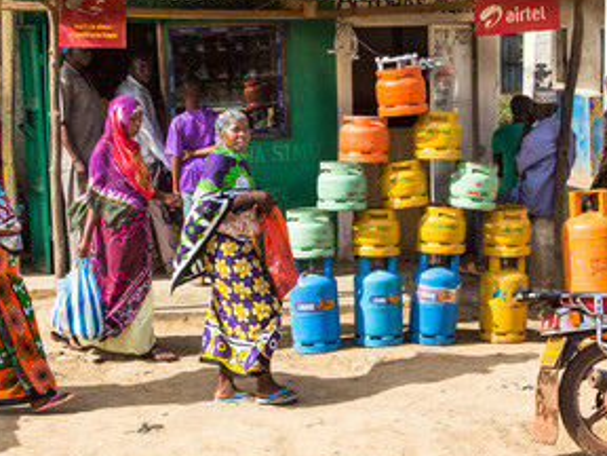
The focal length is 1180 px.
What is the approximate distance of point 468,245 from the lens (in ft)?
35.1

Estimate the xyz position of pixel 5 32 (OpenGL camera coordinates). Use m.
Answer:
(-2.49, 1.63, -9.92)

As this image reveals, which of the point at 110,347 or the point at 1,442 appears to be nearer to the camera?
the point at 1,442

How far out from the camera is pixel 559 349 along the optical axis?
583 centimetres

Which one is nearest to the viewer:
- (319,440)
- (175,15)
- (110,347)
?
(319,440)

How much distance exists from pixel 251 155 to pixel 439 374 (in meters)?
3.39

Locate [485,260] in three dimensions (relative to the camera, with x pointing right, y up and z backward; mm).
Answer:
(1446, -259, -9295)

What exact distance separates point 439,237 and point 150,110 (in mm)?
2980

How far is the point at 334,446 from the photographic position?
620 centimetres

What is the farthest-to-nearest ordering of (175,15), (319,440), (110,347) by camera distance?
1. (175,15)
2. (110,347)
3. (319,440)

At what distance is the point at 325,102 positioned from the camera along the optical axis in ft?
34.4

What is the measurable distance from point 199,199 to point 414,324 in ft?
7.46

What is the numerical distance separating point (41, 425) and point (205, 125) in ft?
9.24

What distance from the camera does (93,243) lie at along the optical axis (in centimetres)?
798

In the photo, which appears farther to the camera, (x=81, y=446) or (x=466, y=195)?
(x=466, y=195)

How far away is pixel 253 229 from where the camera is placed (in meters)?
6.87

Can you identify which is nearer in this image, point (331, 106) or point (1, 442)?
point (1, 442)

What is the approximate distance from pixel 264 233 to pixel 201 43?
3.95m

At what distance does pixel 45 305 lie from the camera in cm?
963

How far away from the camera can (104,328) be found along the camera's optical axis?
792 centimetres

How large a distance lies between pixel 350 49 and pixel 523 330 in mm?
3204

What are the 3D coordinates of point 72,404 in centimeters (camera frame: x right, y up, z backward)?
(-141, -107, -722)

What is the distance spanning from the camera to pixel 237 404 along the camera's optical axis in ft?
23.2
